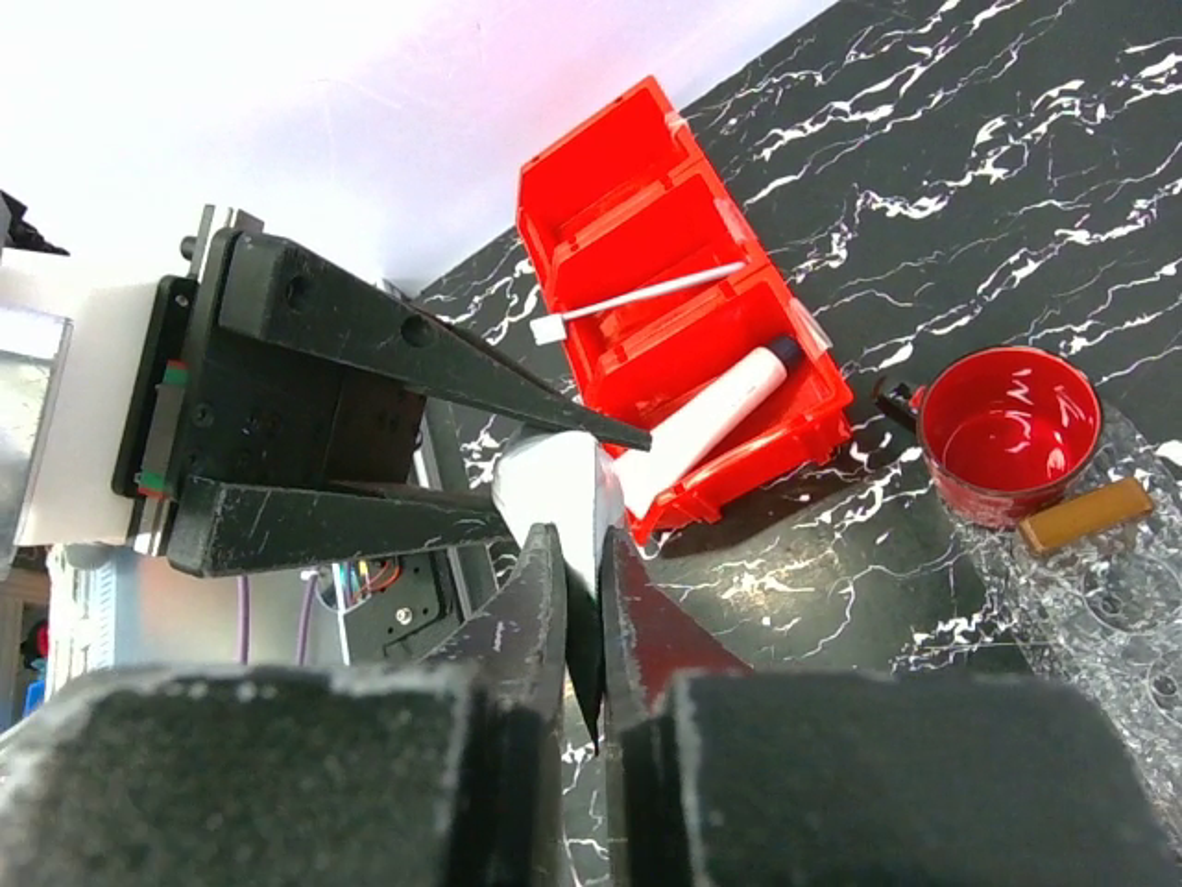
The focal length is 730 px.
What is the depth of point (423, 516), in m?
0.188
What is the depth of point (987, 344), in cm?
49.1
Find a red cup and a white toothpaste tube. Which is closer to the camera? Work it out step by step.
Red cup: pixel (1007, 424), depth ≈ 45.6 cm
White toothpaste tube: pixel (691, 433), depth ≈ 52.0 cm
Compare the depths: 45.6 < 52.0
Closer: red cup
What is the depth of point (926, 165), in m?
0.558
